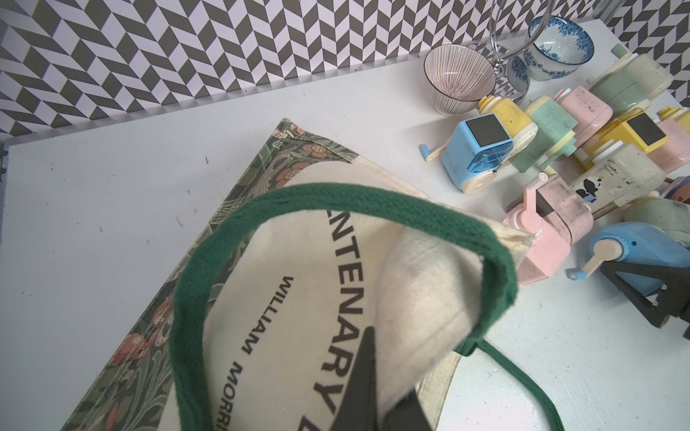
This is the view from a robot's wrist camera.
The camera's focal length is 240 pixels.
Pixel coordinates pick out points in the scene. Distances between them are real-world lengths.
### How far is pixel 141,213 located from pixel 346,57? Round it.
42cm.

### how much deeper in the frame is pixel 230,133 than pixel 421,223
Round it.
33cm.

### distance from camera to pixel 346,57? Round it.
46cm.

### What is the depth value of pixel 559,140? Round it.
34cm.

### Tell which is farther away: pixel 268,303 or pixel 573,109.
Pixel 573,109.

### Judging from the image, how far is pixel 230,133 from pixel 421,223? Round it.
43cm.

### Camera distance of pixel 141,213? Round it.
33cm.

